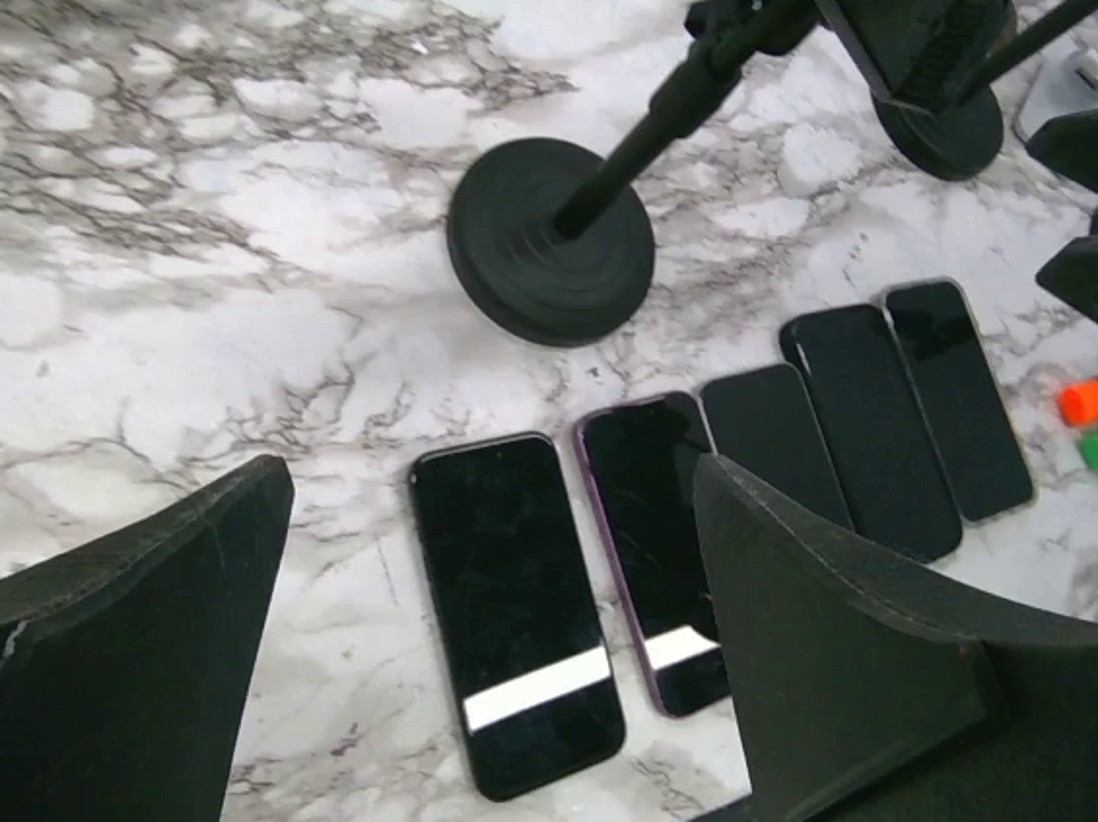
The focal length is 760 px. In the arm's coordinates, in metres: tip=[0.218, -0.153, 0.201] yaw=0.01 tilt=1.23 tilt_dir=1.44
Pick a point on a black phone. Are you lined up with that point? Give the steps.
Black phone: at (842, 348)
Going straight down, the gripper lands at: (343, 561)
Offset right in the picture ≈ 0.270 m
Offset up in the picture ≈ 0.126 m
Picture right, in the arm's axes = (cos(yaw), sin(yaw)) = (cos(0.01), sin(0.01)) = (1.000, 0.010)
Picture up, in the arm's axes = (-sin(yaw), cos(yaw)) = (-0.010, 1.000)
Move = offset right * picture right + offset up * picture up = 0.270 * (1.000, 0.010) + 0.126 * (-0.010, 1.000) = (0.269, 0.129) m
Target = tip + move = (0.218, -0.153) + (0.269, 0.129) = (0.487, -0.024) m
Length of the move = sqrt(0.269^2 + 0.129^2) = 0.298 m
Lined up (within 0.02 m)? 0.298 >= 0.02, so no
